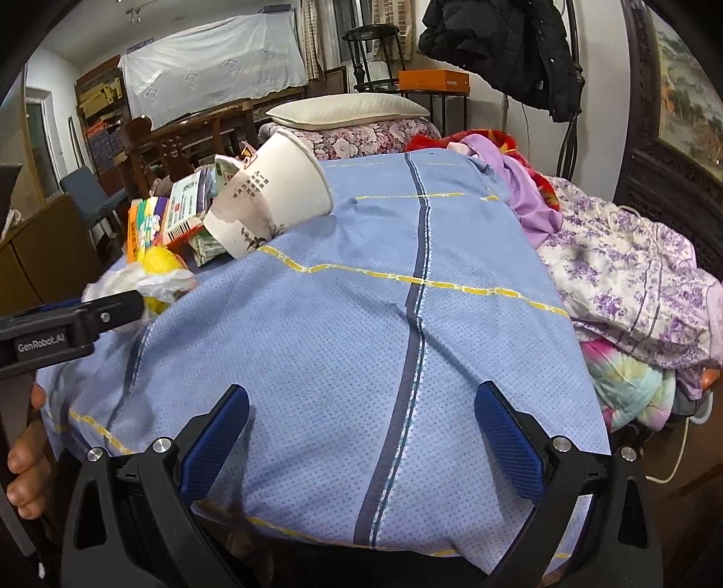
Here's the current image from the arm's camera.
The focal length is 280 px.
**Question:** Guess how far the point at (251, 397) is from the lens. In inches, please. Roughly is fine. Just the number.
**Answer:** 5

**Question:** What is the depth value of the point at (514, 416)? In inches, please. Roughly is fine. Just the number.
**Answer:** 3

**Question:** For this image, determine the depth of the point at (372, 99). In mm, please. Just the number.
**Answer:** 1005

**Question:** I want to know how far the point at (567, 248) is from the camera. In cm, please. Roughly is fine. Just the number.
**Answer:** 43

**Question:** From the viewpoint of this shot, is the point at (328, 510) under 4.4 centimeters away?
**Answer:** No

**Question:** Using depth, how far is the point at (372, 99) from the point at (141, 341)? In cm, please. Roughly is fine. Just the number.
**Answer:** 132

